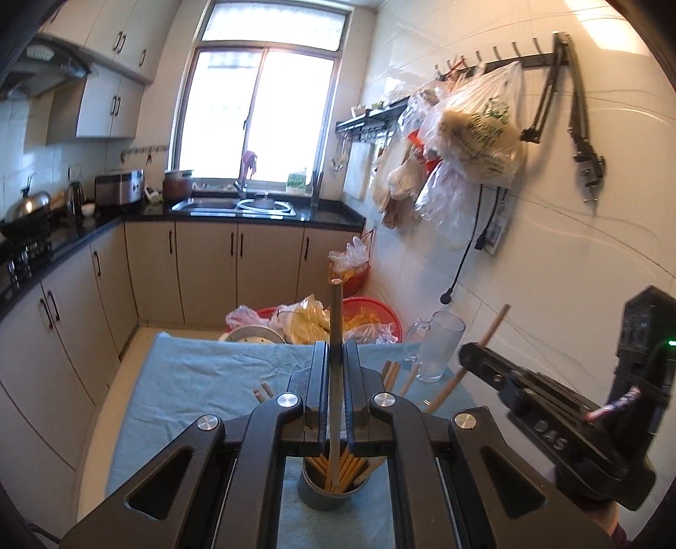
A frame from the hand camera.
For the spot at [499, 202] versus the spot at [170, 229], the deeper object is the spot at [170, 229].
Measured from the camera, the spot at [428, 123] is 512 mm away.
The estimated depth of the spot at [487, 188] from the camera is 603 mm.
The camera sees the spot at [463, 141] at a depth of 464 mm.
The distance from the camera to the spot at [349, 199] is 1729 mm.
